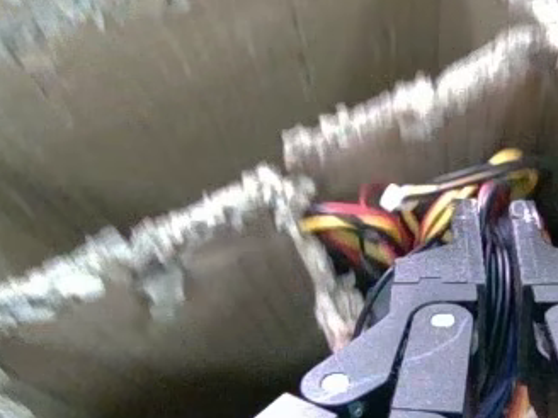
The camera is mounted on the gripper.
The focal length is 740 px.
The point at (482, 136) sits 208 millimeters from the camera.
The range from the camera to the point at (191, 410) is 252 millimeters.
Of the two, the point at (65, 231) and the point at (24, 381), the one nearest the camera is the point at (24, 381).
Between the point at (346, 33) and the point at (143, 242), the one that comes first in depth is the point at (143, 242).
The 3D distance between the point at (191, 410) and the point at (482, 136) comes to 129 millimeters.
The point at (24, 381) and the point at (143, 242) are 43 millimeters apart.
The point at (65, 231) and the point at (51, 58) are 59 millimeters apart.
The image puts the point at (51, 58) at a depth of 192 millimeters.
